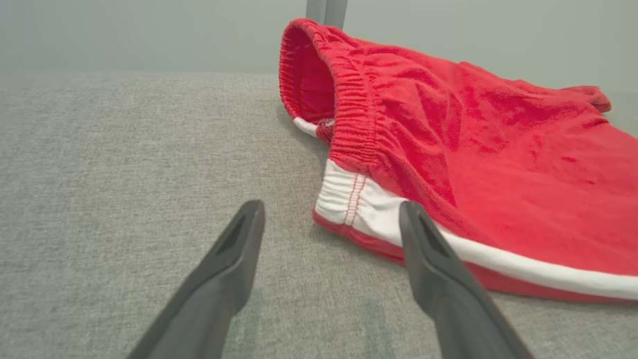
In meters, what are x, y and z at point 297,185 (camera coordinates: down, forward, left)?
(0.002, 0.180, 0.010)

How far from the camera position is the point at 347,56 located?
0.561 feet

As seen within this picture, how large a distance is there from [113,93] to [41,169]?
9.2cm

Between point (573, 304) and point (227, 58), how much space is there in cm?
56.2

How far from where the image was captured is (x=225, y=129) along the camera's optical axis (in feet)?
0.70

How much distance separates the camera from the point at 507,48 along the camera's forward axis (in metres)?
0.67

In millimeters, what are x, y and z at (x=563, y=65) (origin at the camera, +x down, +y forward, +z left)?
(-253, 725, -541)

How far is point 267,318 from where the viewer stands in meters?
0.12

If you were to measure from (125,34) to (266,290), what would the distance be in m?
0.53

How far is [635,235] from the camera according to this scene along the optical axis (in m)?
0.17

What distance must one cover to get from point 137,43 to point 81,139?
408 mm

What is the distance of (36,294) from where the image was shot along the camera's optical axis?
0.12m

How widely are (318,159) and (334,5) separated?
0.46 metres

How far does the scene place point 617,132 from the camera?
23.1 cm

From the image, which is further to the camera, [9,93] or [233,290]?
[9,93]

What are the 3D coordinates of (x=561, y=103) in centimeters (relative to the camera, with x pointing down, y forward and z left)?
(-5.4, 23.2, -17.2)

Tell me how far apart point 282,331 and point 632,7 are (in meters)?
0.95

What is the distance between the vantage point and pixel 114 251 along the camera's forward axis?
137mm

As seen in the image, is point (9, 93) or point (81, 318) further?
point (9, 93)

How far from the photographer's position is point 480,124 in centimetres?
21.6

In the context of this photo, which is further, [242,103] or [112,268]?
[242,103]

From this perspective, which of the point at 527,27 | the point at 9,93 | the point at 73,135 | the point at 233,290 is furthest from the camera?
the point at 527,27

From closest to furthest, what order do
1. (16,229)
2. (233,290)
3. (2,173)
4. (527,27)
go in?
1. (233,290)
2. (16,229)
3. (2,173)
4. (527,27)
